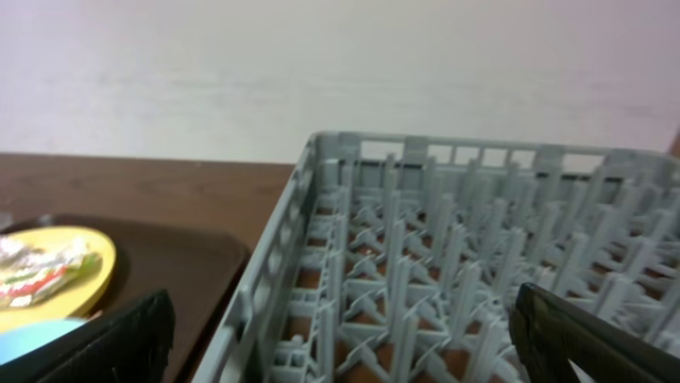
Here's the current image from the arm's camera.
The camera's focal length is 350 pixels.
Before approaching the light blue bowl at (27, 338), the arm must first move 0.22 metres left and 0.13 metres down.
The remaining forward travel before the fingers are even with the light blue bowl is 0.10 metres.
